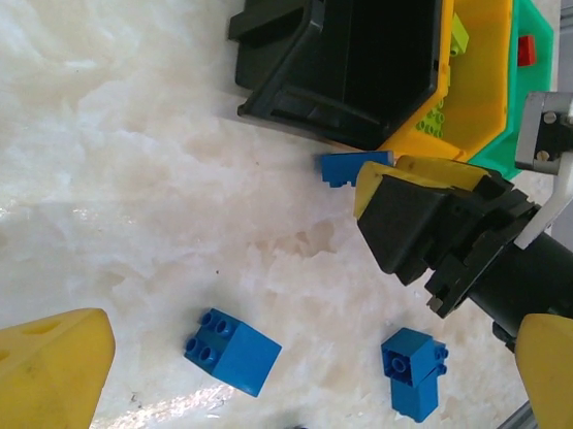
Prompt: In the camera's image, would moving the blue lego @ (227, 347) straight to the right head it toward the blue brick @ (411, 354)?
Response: Yes

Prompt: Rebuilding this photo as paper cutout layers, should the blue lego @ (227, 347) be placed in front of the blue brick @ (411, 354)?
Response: Yes

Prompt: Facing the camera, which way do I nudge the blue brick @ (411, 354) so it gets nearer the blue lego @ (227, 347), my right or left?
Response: Right

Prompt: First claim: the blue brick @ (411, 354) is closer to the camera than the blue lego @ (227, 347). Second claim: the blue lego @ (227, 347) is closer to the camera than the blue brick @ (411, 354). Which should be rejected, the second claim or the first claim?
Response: The first claim

